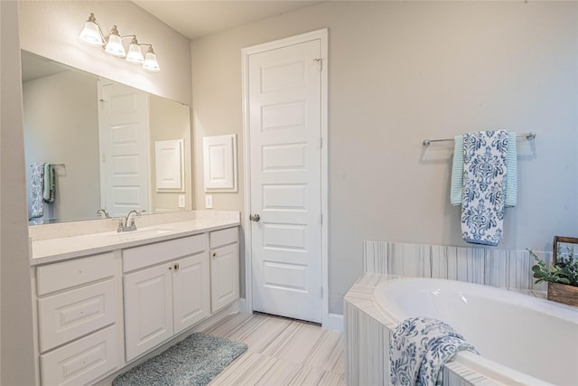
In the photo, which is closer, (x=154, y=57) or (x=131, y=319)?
(x=131, y=319)

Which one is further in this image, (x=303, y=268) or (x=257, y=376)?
(x=303, y=268)

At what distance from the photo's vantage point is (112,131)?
6.75 ft

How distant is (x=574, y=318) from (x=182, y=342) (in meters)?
2.39

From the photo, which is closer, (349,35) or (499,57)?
(499,57)

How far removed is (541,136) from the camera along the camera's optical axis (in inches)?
64.8

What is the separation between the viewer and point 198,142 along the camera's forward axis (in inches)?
110

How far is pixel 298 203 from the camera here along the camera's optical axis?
2346 millimetres

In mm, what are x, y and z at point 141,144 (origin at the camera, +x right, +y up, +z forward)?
(-1263, 417, 2273)

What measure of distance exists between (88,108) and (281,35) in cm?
165

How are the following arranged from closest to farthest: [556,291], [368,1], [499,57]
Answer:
[556,291], [499,57], [368,1]

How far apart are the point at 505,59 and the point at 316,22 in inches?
54.8

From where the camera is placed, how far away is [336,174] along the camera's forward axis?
2.21 m

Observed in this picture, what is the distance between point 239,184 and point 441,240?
1.77m

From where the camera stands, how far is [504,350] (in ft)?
4.74

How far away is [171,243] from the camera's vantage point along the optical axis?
1.86 m

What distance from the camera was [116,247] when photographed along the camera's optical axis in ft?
4.98

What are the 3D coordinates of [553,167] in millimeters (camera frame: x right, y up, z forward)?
(1616, 155, 1626)

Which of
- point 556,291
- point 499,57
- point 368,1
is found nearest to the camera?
point 556,291

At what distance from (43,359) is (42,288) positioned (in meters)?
0.32

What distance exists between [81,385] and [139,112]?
1912mm

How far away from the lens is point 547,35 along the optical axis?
1618 millimetres

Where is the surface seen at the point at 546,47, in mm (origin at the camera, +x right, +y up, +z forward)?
(1574, 888, 1622)
